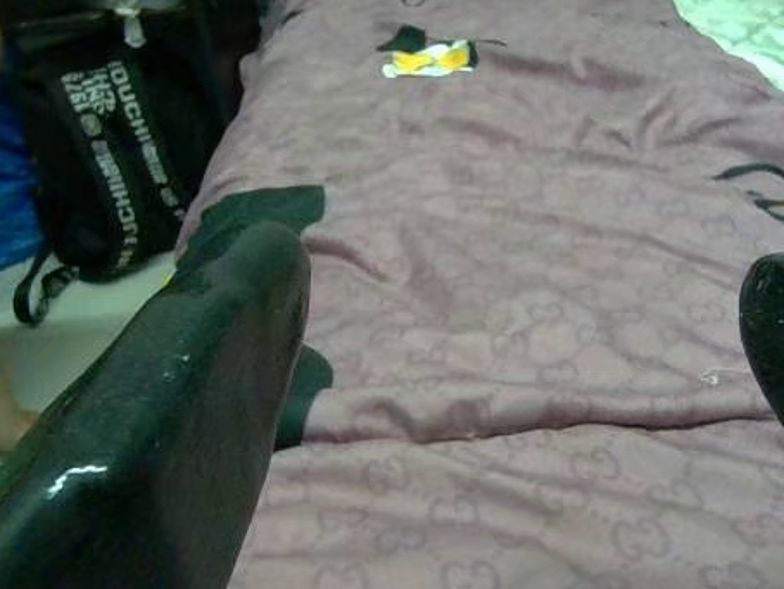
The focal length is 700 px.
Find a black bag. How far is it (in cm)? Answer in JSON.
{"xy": [121, 126], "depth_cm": 100.5}
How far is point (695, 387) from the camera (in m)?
0.256
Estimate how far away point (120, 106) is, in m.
0.998
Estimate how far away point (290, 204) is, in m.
0.407
